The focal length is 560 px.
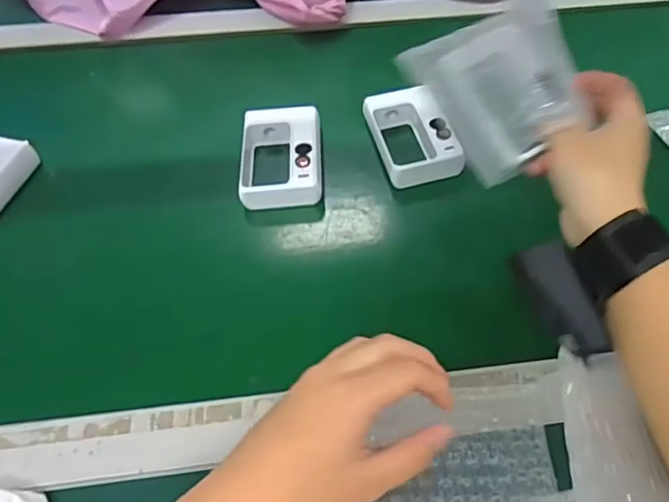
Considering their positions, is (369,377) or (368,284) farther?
(368,284)

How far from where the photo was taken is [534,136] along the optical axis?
359mm

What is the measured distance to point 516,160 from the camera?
368 mm

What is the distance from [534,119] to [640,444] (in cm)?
20.8

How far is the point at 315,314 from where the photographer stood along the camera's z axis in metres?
0.709

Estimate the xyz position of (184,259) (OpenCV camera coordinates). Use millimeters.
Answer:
(-163, 8, 647)

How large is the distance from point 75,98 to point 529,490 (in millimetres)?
800

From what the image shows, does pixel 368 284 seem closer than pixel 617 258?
No

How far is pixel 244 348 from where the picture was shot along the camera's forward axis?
676 millimetres

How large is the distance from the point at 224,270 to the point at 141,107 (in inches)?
16.01

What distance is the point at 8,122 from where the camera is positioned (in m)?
0.792

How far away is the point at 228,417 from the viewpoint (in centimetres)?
37.7

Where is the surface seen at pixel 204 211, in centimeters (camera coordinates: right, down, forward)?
(-14.4, -4.6, 65.5)

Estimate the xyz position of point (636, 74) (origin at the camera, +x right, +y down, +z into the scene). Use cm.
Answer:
(84.6, -49.4, 146.2)

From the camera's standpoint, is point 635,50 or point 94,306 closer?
point 94,306

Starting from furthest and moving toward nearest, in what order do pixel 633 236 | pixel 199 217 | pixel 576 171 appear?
1. pixel 199 217
2. pixel 576 171
3. pixel 633 236

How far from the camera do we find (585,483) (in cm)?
24.9

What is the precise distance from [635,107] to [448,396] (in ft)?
0.721

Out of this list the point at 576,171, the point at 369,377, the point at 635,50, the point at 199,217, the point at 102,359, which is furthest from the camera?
the point at 635,50

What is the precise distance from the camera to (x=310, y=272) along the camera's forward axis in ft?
2.307

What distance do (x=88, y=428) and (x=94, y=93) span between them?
62.8cm

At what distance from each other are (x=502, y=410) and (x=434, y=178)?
196 mm

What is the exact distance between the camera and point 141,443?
0.372 m
